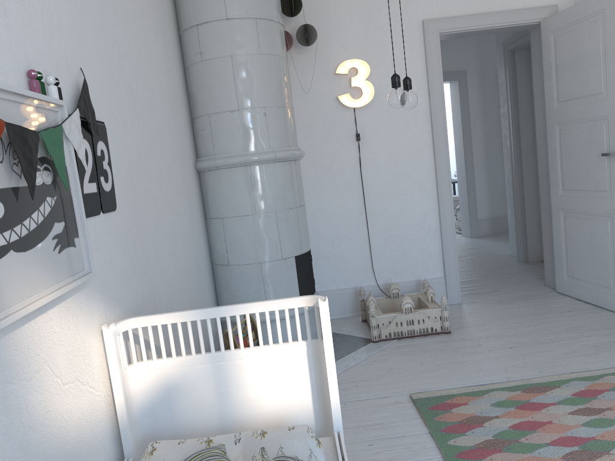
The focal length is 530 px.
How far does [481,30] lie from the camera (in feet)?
13.1

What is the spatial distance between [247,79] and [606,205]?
2.48 metres

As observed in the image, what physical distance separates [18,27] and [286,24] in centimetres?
287

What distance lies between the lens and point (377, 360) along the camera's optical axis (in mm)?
3234

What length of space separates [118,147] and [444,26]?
2.87 meters

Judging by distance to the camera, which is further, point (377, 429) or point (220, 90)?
point (220, 90)

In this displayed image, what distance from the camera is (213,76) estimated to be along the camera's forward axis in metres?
3.33

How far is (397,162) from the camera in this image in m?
4.08

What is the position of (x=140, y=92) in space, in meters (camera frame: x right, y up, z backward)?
(-0.74, 0.63, -2.37)

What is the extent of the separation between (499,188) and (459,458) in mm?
5666

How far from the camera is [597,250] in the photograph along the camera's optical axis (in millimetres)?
3663

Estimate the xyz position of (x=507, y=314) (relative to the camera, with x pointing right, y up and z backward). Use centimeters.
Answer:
(143, -57, -381)

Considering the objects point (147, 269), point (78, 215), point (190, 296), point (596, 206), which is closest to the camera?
point (78, 215)

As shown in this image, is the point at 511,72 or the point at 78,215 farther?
the point at 511,72

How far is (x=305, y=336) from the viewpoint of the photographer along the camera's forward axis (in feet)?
11.8

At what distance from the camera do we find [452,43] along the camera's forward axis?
6.78 m

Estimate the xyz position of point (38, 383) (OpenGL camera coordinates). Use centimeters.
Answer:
(-60, -33, -119)

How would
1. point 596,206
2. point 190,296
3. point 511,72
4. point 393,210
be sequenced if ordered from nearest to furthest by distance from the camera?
point 190,296 < point 596,206 < point 393,210 < point 511,72

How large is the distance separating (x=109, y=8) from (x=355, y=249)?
2.59 metres

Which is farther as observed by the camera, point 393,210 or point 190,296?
point 393,210

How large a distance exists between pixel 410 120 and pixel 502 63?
1963 millimetres

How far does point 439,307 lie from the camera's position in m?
3.59

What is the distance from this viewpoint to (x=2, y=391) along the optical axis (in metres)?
1.05
